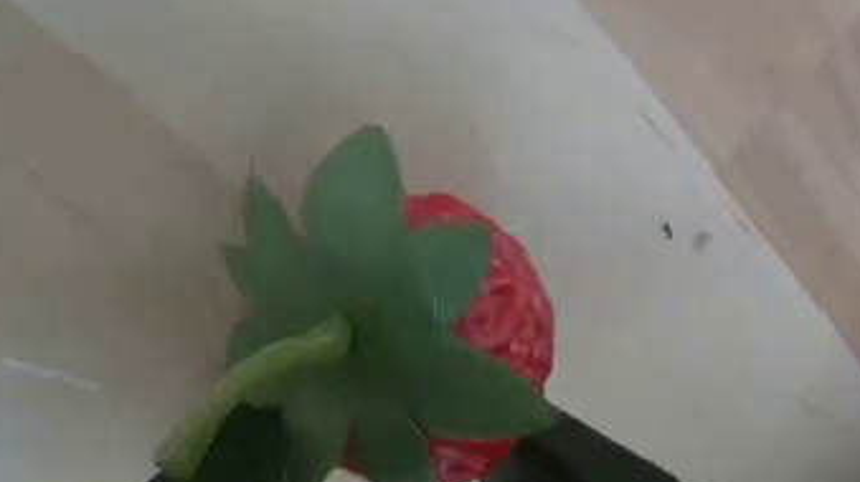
distance from fingertips to the small strawberry @ (394, 338) in m? Answer in JSON. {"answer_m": 0.030}
how much to nudge the hand left or right for the green stem @ (310, 351)
(Unit: m) Answer in JSON. Use signs: + is right. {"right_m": -0.011}
Hey, is the red strawberry @ (506, 325) within 0.02 m of your fingertips right now? Answer in JSON. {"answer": false}
